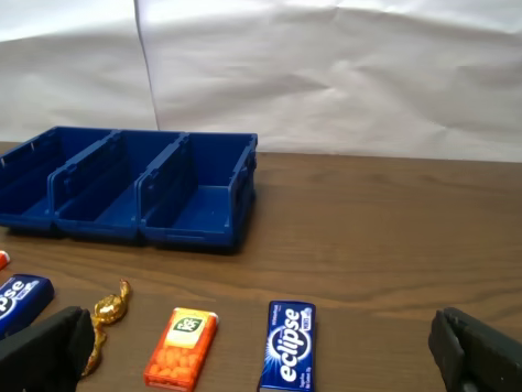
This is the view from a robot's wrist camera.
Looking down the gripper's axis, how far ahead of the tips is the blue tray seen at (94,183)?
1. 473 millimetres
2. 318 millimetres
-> 2
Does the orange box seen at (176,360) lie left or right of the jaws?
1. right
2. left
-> 2
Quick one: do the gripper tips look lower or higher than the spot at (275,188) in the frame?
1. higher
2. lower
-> 2
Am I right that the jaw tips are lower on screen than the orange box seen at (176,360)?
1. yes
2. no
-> 2
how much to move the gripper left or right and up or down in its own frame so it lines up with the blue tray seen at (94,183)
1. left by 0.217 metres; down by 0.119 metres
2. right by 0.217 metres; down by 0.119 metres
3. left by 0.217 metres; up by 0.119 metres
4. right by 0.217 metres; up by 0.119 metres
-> 1
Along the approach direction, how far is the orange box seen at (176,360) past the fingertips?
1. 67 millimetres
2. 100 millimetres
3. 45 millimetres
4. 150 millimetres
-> 2
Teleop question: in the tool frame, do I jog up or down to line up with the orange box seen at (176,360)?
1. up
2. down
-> 2
